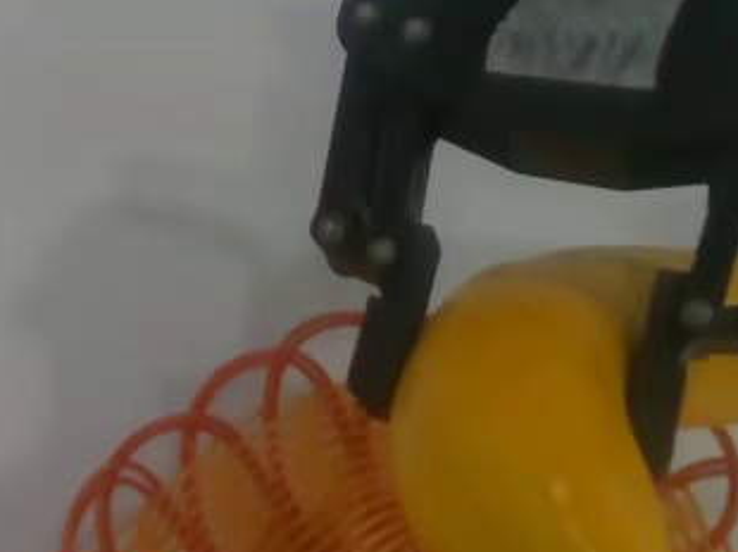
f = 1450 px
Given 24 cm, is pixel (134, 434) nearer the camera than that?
no

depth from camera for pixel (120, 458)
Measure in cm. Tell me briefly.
35.7 cm or so.

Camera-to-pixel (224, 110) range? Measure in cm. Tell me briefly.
Roughly 56.9 cm.

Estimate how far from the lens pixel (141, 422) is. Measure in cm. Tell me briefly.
38.7 cm.

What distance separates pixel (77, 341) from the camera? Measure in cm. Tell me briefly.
Roughly 41.5 cm.

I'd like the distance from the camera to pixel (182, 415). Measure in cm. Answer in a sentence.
It's about 36.5 cm away.

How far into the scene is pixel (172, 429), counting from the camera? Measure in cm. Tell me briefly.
36.4 cm or so.

